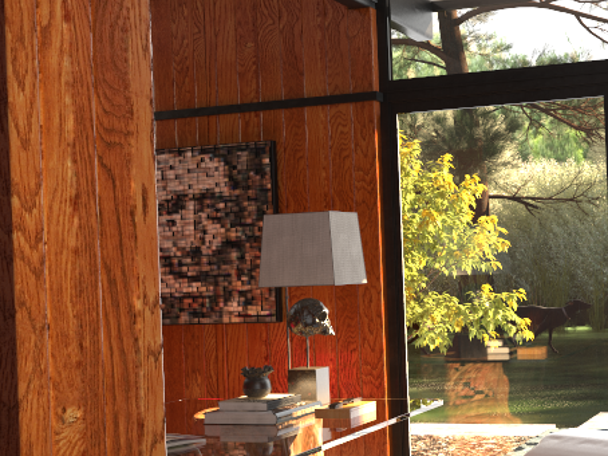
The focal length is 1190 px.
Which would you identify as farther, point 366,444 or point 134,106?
point 366,444

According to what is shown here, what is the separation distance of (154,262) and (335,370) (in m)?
3.89

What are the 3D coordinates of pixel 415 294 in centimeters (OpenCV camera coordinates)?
(52, 31, 553)

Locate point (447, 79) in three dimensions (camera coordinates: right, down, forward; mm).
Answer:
(665, -683, 5464)

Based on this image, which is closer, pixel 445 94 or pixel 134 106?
pixel 134 106

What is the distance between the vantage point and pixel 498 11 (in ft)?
17.7

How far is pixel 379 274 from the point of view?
552 cm

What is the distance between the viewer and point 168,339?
19.7 ft

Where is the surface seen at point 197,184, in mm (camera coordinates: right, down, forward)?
(-514, -211, 5869)

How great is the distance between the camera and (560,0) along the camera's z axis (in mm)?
5261

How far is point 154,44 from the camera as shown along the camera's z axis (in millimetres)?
6063

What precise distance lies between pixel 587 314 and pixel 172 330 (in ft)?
6.82

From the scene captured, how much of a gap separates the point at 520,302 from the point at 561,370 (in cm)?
36

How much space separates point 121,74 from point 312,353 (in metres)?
4.02

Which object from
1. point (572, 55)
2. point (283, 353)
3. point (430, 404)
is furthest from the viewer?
point (283, 353)

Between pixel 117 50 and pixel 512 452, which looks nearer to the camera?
pixel 117 50

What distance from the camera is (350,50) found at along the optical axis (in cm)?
561

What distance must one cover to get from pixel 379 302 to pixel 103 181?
12.8 feet

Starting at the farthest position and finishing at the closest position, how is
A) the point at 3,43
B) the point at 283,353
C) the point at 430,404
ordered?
the point at 283,353 → the point at 430,404 → the point at 3,43

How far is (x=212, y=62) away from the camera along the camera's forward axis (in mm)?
5920

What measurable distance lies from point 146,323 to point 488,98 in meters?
3.86

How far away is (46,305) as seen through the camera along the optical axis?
5.08 ft

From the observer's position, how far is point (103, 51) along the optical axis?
66.8 inches
